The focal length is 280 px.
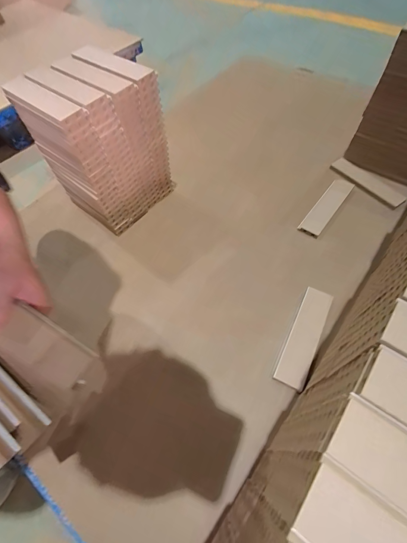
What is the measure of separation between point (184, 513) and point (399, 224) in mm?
618

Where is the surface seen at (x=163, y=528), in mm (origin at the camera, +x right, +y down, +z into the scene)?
(-51, 327, 356)

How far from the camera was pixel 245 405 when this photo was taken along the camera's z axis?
0.418m

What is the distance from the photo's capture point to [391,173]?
0.615m

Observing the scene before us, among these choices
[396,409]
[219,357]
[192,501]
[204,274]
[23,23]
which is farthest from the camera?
[23,23]

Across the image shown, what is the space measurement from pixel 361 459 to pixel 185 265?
0.616 metres

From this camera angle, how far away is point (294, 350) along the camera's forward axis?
45.4cm

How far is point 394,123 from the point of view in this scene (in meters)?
0.559

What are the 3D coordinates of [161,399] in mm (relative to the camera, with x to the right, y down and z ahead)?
(-65, 199, 436)

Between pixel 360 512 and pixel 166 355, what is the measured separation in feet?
1.907

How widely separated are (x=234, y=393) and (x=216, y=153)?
0.778 meters

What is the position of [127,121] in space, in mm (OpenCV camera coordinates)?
(-126, -246, 463)

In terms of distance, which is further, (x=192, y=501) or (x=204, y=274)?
(x=204, y=274)

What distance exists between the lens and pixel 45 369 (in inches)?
11.18

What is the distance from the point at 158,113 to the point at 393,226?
20.01 inches

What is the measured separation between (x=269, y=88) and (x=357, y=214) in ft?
2.056

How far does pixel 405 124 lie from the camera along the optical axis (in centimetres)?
54.9

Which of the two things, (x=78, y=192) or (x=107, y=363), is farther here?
(x=78, y=192)

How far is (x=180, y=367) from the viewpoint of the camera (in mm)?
456

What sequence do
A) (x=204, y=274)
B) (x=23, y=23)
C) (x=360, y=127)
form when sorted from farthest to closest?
(x=23, y=23)
(x=360, y=127)
(x=204, y=274)

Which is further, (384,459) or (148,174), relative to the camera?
(384,459)

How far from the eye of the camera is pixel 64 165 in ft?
1.703

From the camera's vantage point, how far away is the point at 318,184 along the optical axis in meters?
0.820
